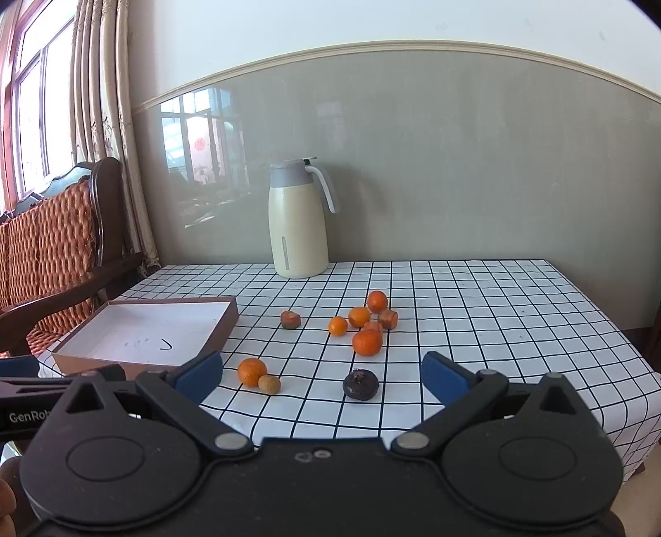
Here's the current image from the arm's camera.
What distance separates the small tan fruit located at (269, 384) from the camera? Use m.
0.369 metres from the camera.
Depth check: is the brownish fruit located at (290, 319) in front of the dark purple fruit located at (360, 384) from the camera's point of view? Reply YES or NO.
NO
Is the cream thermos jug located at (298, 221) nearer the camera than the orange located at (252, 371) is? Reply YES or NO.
NO
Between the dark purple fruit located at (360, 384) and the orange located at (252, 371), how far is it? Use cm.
About 14.1 centimetres.
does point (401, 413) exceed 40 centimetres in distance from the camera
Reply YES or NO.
NO
